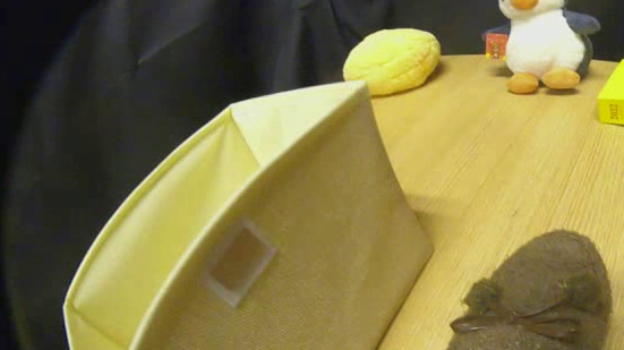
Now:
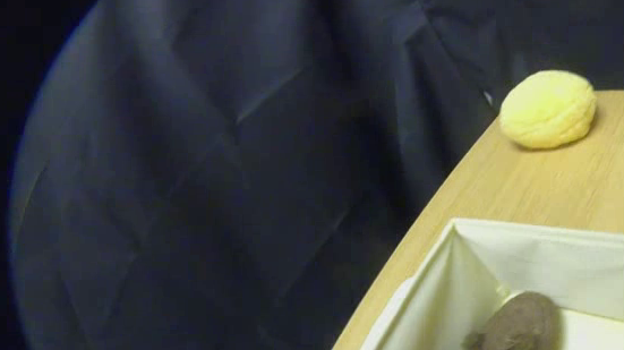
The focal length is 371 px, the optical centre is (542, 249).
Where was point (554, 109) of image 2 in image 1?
[390, 54]
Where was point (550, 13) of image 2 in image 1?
out of view
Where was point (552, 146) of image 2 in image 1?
[384, 93]
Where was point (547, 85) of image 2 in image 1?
[392, 36]
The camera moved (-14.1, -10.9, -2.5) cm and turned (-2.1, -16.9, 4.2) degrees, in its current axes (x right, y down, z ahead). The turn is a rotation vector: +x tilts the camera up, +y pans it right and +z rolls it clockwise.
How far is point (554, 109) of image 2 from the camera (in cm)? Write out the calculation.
In image 1: (390, 54)
Lens distortion: too large to triangulate
Depth by eye: about 54.7 cm
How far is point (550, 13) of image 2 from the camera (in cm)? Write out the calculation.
In image 1: out of view, so can't triangulate
Depth by eye: about 69.4 cm
